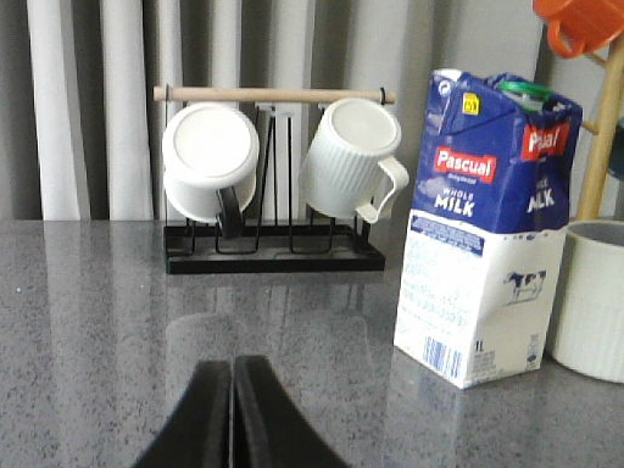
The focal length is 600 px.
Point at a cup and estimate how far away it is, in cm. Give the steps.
Position in the image: (349, 171)
Opposite edges: (336, 217), (383, 107)
Apparent span = √((383 - 336)² + (217 - 107)²) = 120 px
True span ≈ 11.5 cm
Depth = focal length · true span / apparent span = 600 · 11.5 / 120 = 57.5 cm
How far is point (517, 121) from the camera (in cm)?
34.4
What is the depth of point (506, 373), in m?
0.408
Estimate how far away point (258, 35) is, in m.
0.754
